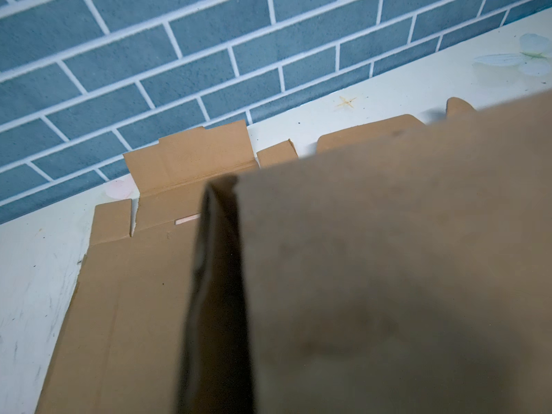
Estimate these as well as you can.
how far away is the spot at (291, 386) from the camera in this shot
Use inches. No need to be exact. 3
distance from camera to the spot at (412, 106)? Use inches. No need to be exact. 12
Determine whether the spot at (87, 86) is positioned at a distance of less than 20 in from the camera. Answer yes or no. yes
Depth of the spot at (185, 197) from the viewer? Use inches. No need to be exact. 11
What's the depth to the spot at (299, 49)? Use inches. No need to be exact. 14
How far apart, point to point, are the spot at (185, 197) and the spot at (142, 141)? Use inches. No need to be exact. 6
